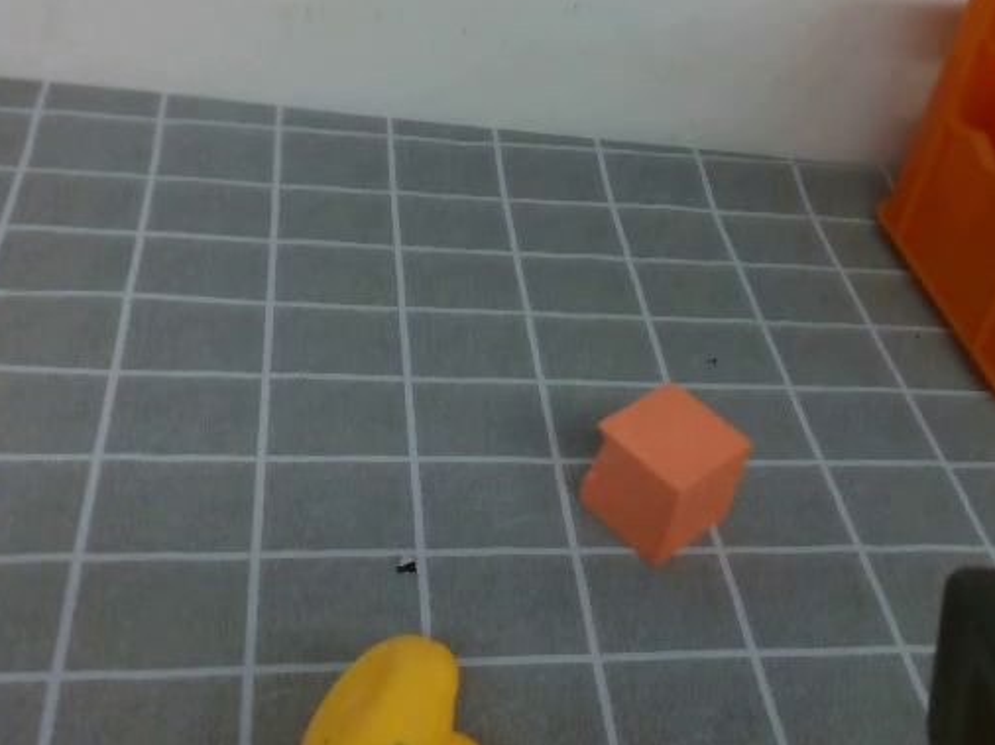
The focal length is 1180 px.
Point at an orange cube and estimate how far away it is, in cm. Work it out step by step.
Pixel: (669, 464)
Opposite edges: (612, 528), (712, 411)
Span in pixels = √((712 - 612)² + (528 - 411)²) = 154 px
True span ≈ 5.3 cm
Depth = focal length · true span / span in pixels = 1180 · 5.3 / 154 = 40.6 cm
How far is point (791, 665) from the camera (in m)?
0.383
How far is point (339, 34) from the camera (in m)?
0.572
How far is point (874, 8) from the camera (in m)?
0.588
